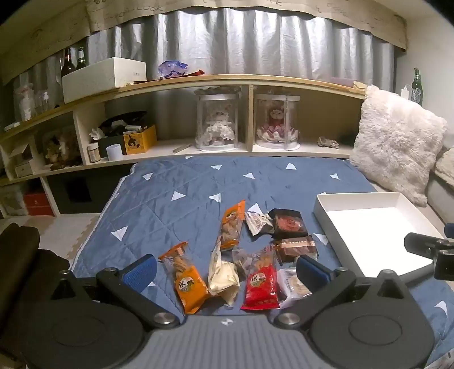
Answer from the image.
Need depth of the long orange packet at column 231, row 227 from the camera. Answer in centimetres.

Approximately 42.3 centimetres.

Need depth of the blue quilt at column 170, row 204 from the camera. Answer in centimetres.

Approximately 51.0 centimetres.

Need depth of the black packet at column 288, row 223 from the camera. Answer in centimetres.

Approximately 43.7 centimetres.

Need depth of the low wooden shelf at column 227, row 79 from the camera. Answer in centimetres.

Approximately 61.5 centimetres.

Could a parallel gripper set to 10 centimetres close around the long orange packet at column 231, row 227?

Yes

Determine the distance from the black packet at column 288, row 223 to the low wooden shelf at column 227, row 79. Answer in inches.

It's about 20.0 inches.

